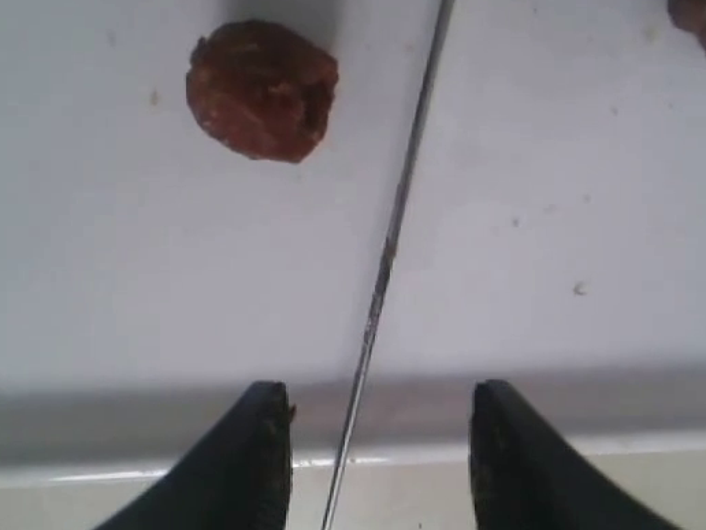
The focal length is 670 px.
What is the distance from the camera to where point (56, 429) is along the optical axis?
16.7 cm

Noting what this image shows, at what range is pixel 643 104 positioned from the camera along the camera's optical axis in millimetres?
144

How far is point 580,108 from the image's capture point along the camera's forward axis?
0.470ft

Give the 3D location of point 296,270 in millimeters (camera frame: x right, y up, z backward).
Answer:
(-13, -1, -155)

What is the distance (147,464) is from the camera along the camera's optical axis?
0.168 metres

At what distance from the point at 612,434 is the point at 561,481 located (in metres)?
0.102

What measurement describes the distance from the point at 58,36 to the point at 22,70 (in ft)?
0.034

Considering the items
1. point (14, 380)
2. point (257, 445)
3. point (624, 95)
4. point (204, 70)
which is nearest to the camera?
point (257, 445)

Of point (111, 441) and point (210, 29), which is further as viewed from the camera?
point (111, 441)

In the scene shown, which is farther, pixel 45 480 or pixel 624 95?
pixel 45 480

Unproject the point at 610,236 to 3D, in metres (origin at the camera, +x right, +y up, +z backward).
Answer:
(0.060, 0.007, -0.155)

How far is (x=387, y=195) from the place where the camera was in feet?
0.489

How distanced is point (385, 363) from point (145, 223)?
64mm

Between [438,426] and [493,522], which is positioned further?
[438,426]

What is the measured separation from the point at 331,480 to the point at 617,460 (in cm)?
7.6

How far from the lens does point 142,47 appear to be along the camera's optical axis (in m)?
0.137

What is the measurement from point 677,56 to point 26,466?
0.175 meters

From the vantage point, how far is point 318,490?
180 millimetres

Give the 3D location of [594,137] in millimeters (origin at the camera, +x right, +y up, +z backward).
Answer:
(53, 28, -146)

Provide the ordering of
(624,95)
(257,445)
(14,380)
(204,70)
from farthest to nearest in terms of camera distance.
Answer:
(14,380) > (624,95) > (204,70) > (257,445)

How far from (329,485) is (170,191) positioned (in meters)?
0.087

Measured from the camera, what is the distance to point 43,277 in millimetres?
155

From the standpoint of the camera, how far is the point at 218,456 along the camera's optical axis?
3.55 inches
